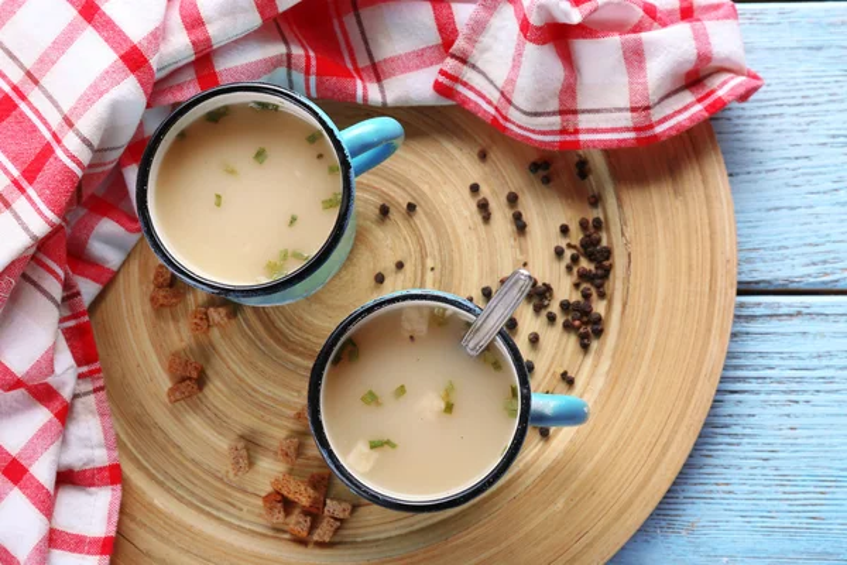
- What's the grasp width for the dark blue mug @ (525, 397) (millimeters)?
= 84
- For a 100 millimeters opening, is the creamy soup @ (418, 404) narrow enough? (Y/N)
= Y
